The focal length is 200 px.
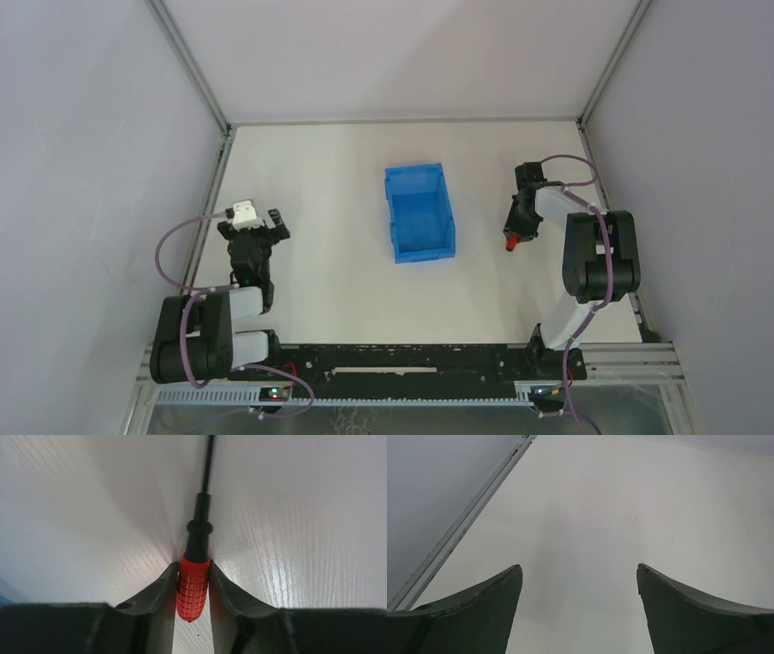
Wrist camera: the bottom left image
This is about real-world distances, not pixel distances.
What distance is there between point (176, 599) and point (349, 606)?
155 millimetres

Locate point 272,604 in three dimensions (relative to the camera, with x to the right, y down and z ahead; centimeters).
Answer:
(6.9, 5.3, 17.3)

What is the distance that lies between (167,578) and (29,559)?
0.403 feet

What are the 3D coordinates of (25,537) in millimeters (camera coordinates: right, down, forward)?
(-123, -5, 142)

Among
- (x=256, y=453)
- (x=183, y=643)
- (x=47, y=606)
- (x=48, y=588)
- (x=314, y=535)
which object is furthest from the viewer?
(x=183, y=643)

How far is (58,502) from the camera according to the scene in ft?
0.414

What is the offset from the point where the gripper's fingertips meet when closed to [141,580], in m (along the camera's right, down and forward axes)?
(-0.043, 0.012, 0.012)

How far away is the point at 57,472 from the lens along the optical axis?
116 mm

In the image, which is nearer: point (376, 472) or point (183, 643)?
point (376, 472)

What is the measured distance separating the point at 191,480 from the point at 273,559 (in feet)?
0.277

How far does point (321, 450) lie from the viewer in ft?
0.350

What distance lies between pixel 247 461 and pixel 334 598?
14.3cm

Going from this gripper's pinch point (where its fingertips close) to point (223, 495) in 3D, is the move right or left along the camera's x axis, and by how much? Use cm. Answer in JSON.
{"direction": "right", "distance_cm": 1.9}

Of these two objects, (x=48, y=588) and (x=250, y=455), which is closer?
(x=250, y=455)

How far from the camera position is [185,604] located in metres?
0.143

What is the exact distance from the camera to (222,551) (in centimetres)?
14.4

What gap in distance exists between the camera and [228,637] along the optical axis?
0.063 meters

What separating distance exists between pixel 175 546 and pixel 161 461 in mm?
59

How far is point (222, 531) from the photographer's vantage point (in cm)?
13.5

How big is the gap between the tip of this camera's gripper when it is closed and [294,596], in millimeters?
93

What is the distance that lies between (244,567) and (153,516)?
3.08 inches

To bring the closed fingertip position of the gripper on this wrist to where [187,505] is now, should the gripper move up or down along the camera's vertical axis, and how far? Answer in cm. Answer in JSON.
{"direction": "up", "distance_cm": 4.2}

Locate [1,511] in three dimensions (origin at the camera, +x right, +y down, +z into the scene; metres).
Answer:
(-0.130, -0.022, 0.131)

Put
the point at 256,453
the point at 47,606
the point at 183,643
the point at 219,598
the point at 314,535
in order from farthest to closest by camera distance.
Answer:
the point at 183,643 > the point at 314,535 > the point at 256,453 > the point at 219,598 > the point at 47,606

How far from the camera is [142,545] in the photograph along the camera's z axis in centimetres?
14.3

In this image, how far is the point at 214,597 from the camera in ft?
0.341
